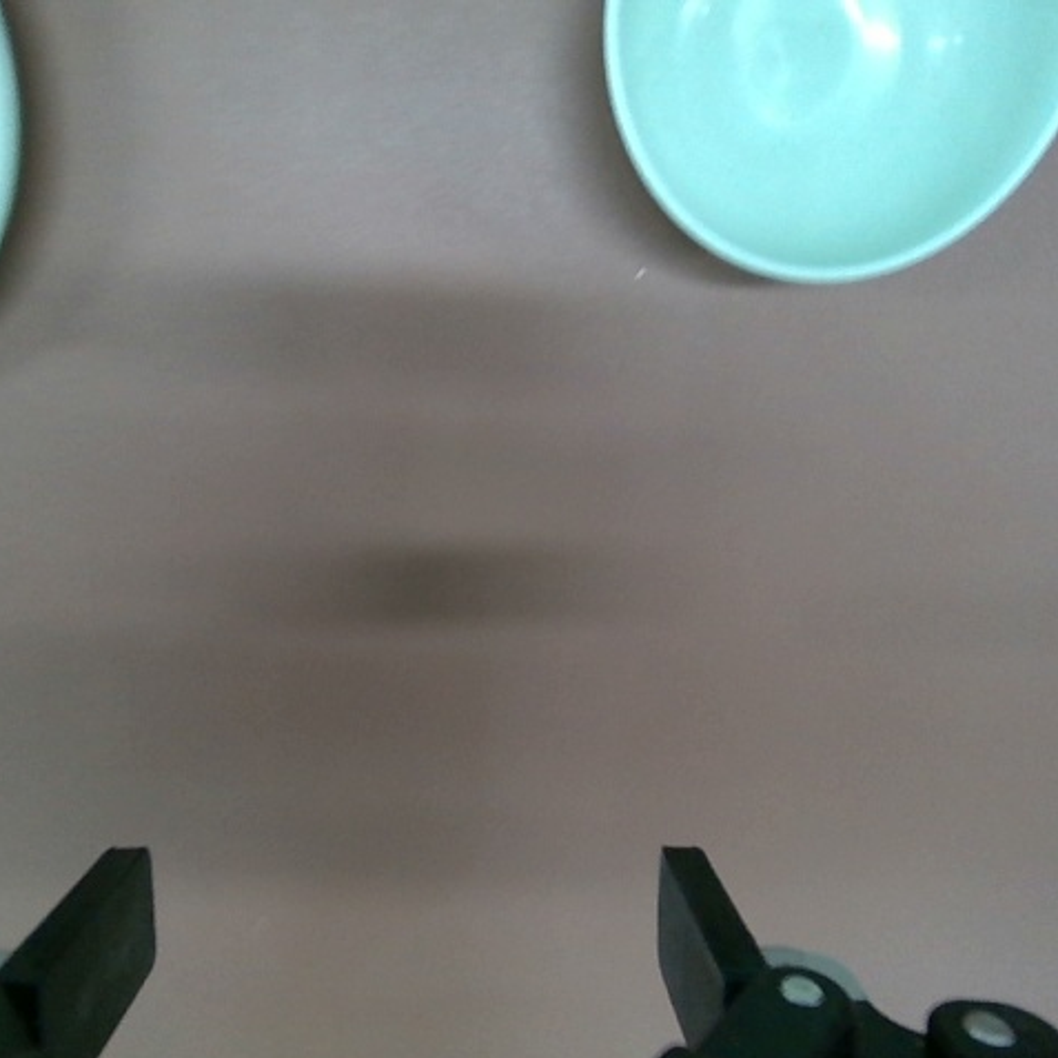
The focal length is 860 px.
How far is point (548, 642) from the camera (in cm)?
35.3
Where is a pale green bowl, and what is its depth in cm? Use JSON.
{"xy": [821, 138], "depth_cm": 27.7}
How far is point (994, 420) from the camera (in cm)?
32.6
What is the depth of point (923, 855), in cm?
40.0
